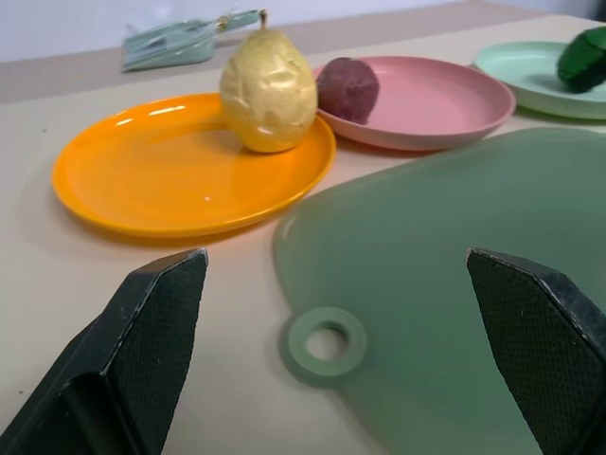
(1) whether the point at column 105, row 206 is farther from the viewer than the point at column 352, row 114
(yes/no)
Solution: No.
(2) i need the depth for the point at column 98, row 197
Report lengths in centimetres. Spell it out.
Solution: Twenty-four centimetres.
(3) distance camera the point at column 243, row 339
Report lengths in centimetres. Spell it out.
Solution: Sixteen centimetres.
(4) Need depth of the point at column 123, row 229 from the camera. Report lengths in centimetres. Spell it out.
Solution: Twenty centimetres.
(5) Compute the depth of the point at column 138, row 36 in camera coordinates. Report lengths in centimetres. Spell it out.
Solution: Fifty-six centimetres.
(6) Judging from the image, how far is the point at column 533, row 135 from the point at column 138, row 36, in centimetres? Spell it out.
Solution: Fifty-five centimetres.
(7) what's the real distance the point at column 123, row 229 to the point at column 105, row 206
Report lengths in centimetres. Spell it out.
Solution: Four centimetres.
